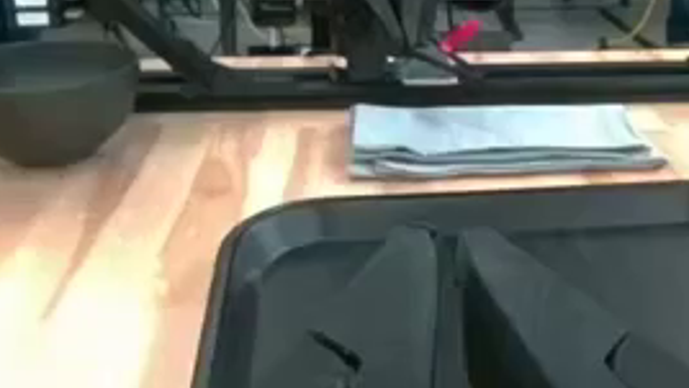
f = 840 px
In this image, is pixel (412, 47) over 10 inches away from the camera?
Answer:
yep
In this image, is pixel (204, 214) over 53 inches away from the camera?
Answer:
nope
In this image, is pixel (404, 296) over 2 inches away from the camera?
Answer:
yep
In this image, is pixel (566, 350) over 1 inch away from the camera?
Answer:
yep
In this image, is pixel (199, 109) over 42 inches away from the camera?
Answer:
nope
In this image, is pixel (201, 219) over 40 inches away from the camera?
Answer:
nope
So how far away from us is pixel (664, 88) in this picture? (Unit: inches) A rough figure will do. Number only.
Answer:
30
